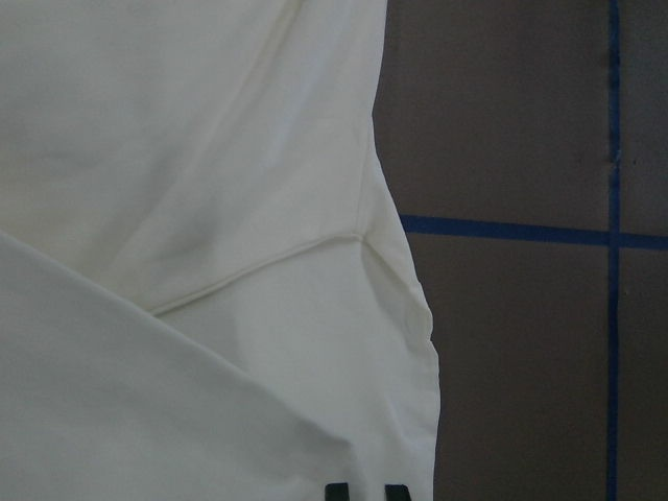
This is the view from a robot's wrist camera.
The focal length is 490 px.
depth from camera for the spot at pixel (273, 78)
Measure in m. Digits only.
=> 0.244
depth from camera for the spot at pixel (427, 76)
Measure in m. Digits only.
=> 0.284
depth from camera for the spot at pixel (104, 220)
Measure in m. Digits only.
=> 0.210
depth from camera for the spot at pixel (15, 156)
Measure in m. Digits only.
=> 0.199
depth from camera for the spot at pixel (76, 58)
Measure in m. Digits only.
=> 0.211
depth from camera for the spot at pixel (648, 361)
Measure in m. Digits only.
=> 0.348
